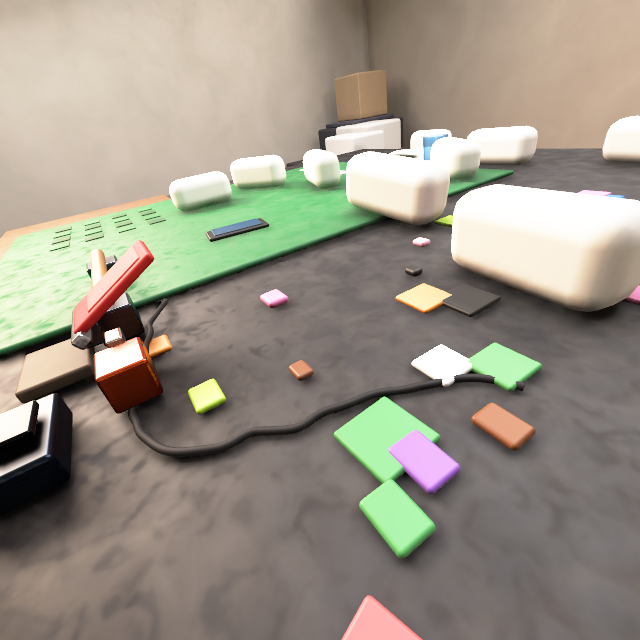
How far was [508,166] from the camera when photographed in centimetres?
110.4

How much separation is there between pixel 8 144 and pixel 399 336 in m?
2.536

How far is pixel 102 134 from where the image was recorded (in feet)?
6.780

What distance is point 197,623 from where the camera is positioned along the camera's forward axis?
0.199 meters

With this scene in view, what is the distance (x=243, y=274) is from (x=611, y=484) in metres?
0.575

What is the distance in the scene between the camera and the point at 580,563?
19.7 centimetres

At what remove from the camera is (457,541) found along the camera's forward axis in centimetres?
21.6

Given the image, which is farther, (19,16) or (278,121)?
(278,121)

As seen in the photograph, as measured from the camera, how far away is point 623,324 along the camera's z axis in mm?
369

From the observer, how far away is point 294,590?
20.6 cm

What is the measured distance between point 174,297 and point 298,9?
2.783 m

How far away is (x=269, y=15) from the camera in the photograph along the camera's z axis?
2.295 metres

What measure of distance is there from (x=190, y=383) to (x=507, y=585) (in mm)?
333

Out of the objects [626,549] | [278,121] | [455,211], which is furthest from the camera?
[278,121]

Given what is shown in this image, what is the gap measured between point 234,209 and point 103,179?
5.398ft

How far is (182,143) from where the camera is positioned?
7.572ft

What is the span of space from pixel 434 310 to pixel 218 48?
262.9 centimetres

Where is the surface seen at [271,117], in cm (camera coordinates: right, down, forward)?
(-36.6, -152.9, 255.1)

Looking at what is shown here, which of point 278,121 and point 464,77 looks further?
point 278,121

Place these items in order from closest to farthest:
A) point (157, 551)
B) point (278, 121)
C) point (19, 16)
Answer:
point (157, 551) < point (19, 16) < point (278, 121)

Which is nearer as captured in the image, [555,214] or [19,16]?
[555,214]

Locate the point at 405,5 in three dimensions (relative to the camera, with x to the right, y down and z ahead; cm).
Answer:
(59.4, -218.5, 234.7)

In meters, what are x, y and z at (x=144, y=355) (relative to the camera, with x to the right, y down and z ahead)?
(-0.185, 0.037, 0.356)
